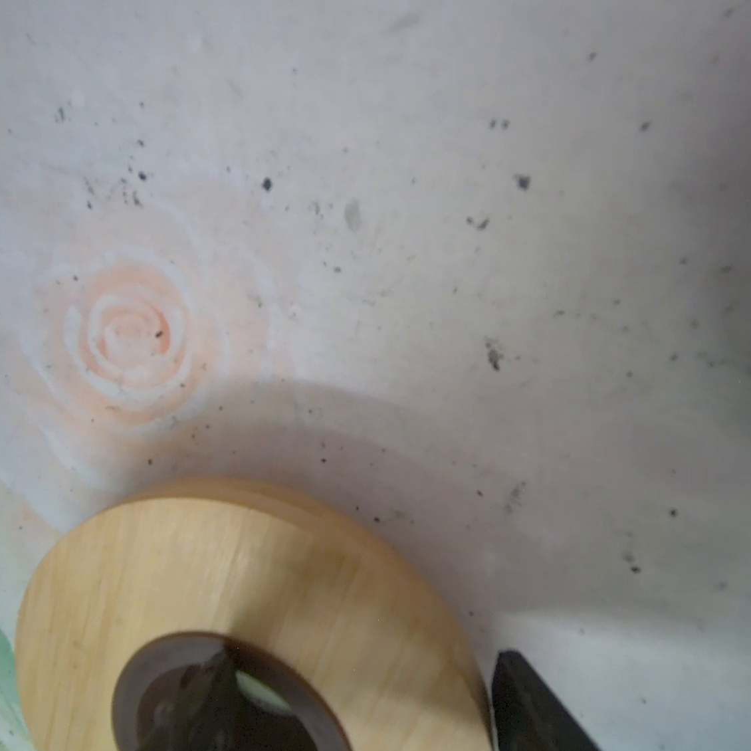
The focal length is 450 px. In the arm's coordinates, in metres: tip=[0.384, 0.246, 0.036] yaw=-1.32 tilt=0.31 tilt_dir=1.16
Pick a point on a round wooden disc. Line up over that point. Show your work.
Round wooden disc: at (229, 557)
Spot straight below the gripper: (361, 677)
Error right in the image: about -0.026 m
Error up in the image: about 0.025 m
Image right, in the arm's axes = (cos(yaw), sin(yaw)) = (cos(-1.32), sin(-1.32)) = (0.248, -0.969)
Image up, in the arm's axes = (-sin(yaw), cos(yaw)) = (0.969, 0.248)
Move = error right * image right + error up * image up = -0.026 * (0.248, -0.969) + 0.025 * (0.969, 0.248) = (0.018, 0.031) m
Goal = tip + move = (0.384, 0.246) + (0.018, 0.031) = (0.402, 0.277) m
Distance to move = sqrt(0.018^2 + 0.031^2) = 0.036 m
Lined up before moving (within 0.02 m)? 0.036 >= 0.02, so no
